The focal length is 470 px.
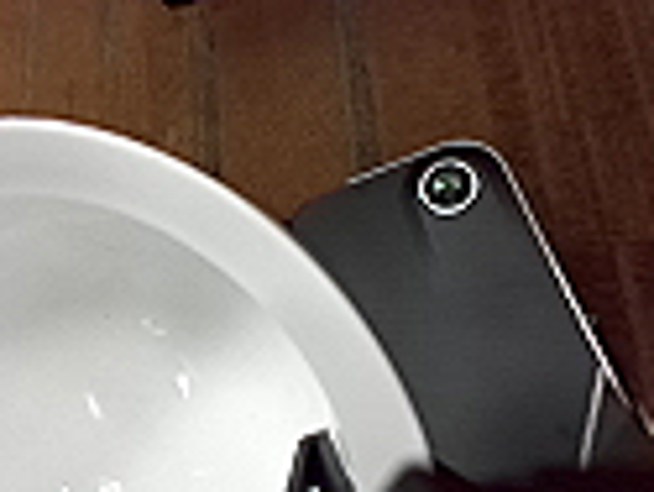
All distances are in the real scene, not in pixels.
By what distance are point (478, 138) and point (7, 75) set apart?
1283 millimetres

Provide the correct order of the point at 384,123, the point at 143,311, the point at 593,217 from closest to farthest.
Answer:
1. the point at 143,311
2. the point at 593,217
3. the point at 384,123

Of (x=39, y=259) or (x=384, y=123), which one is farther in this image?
(x=384, y=123)

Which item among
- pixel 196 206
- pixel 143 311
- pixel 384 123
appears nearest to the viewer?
pixel 196 206

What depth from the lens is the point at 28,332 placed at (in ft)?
0.46

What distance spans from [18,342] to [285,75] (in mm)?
843

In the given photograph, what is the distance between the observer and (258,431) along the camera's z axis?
14.3cm

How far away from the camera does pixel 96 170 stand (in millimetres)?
119

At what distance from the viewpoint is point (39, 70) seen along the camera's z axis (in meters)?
1.21

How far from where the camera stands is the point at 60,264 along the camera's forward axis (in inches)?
5.36

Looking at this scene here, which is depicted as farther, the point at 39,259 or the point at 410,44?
the point at 410,44

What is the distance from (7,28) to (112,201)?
62.74 inches

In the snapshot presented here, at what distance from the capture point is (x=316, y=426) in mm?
140

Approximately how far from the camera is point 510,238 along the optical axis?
1.532 feet

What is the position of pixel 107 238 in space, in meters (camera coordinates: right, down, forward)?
(-0.064, -0.002, 0.133)

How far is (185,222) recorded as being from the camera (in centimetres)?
12.4

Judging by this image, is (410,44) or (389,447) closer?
(389,447)

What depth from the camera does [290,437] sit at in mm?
143

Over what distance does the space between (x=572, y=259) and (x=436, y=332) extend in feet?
1.04

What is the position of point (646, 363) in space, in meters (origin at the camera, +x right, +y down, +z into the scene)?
(0.394, 0.147, 0.628)

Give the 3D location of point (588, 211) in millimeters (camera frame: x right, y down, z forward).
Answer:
(353, -46, 680)

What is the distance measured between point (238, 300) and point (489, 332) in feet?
1.19

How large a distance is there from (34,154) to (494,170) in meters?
0.44
